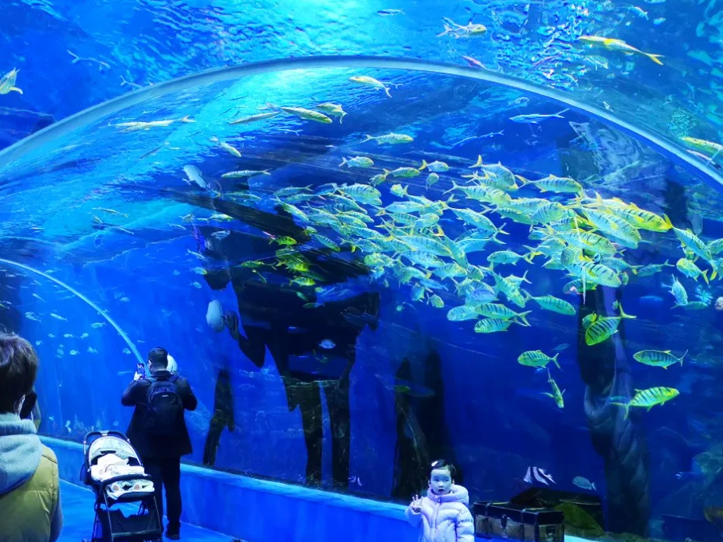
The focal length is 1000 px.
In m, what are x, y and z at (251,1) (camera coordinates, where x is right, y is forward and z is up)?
(-0.62, 5.62, 1.52)

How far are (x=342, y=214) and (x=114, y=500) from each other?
4.09 m

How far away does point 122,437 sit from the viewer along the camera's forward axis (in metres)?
10.4

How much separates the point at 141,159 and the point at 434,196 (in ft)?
10.1

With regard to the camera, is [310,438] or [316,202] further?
[310,438]

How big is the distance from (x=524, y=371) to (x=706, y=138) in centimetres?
844

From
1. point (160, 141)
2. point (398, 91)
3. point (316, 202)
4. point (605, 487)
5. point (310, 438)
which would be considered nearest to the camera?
point (398, 91)

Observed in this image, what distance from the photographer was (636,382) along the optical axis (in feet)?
42.7

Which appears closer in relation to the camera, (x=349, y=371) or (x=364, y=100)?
(x=364, y=100)

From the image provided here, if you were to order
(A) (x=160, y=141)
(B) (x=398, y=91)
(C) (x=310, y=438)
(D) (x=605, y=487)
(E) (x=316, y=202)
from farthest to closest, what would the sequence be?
(C) (x=310, y=438) → (D) (x=605, y=487) → (E) (x=316, y=202) → (A) (x=160, y=141) → (B) (x=398, y=91)

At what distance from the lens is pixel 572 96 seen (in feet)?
20.7

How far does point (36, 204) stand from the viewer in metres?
11.9

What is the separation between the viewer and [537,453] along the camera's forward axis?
14.5 meters

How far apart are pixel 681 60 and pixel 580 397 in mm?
8295

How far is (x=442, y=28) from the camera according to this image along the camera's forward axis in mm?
5876

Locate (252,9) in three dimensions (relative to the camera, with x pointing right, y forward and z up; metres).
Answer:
(-0.63, 5.67, 1.49)

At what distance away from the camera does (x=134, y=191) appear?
11.2 m

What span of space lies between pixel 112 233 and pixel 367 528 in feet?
20.1

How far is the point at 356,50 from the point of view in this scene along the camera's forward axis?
6.15m

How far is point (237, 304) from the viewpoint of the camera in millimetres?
15320

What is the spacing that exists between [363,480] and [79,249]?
561 cm

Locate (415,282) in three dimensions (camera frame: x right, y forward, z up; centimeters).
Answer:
(70, 1305, -15)

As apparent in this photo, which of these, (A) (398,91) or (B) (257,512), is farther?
(B) (257,512)
